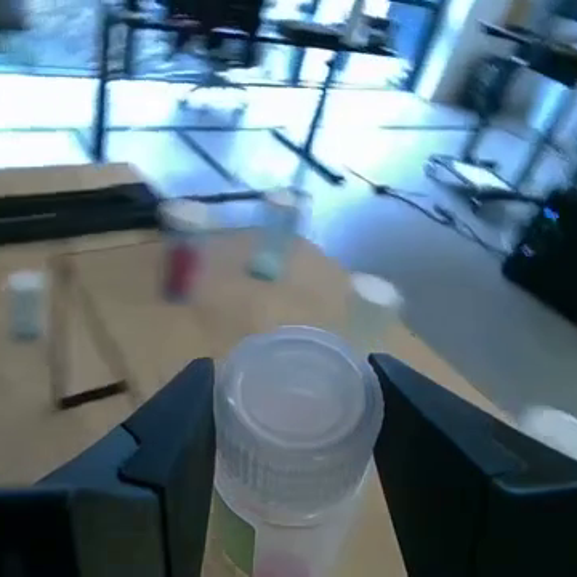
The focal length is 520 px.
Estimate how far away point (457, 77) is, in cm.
455.9
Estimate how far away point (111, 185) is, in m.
0.699
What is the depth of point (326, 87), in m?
3.247
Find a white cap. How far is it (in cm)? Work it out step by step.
Position in the image: (183, 213)
Edges: (159, 215), (209, 215)
Size in pixels = 209 − 159 = 50 px
Physical size ≈ 2.9 cm
Depth = focal length × physical size ÷ size in pixels = 520 × 2.9 ÷ 50 = 30.2 cm
